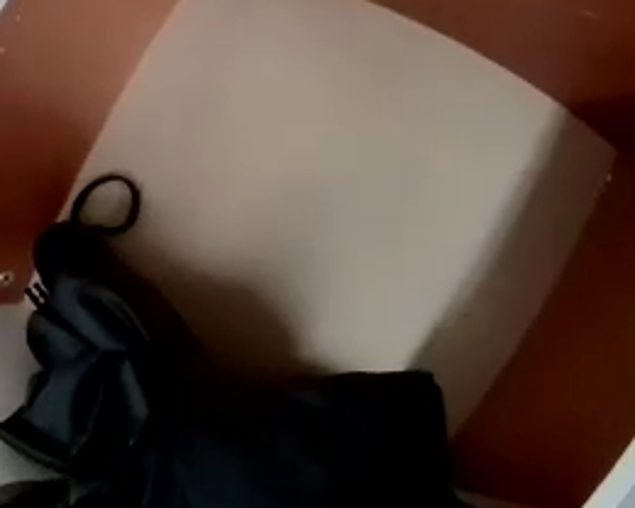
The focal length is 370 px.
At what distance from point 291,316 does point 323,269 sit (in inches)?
1.24

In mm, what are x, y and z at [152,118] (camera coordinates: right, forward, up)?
(-99, 214, 88)

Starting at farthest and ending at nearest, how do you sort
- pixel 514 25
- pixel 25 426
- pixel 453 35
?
1. pixel 453 35
2. pixel 514 25
3. pixel 25 426

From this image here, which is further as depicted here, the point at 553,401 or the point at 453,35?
the point at 453,35

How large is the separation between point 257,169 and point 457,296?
0.133m

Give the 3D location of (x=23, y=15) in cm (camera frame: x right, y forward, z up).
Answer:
(-12.5, 12.5, 11.7)

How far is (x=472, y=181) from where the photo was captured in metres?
0.211

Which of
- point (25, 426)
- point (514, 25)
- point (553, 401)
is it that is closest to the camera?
point (25, 426)

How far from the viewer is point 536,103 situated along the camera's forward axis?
0.207 meters

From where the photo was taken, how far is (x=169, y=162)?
0.212 meters

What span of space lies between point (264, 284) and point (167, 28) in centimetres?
18.0

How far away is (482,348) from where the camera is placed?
19.9cm

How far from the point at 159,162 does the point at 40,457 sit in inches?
6.90

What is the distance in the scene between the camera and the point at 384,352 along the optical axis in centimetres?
20.2

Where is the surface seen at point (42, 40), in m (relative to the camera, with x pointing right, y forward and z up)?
(-0.126, 0.141, 0.111)

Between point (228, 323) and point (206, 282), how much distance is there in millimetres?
28

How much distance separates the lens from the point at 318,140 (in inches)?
8.47

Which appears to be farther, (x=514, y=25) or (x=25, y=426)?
(x=514, y=25)

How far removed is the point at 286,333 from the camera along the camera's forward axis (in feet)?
0.670

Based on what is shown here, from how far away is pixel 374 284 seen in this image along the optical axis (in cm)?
20.6

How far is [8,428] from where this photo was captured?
0.331 feet

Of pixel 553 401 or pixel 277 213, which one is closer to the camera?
pixel 553 401

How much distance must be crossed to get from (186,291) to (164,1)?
0.591ft
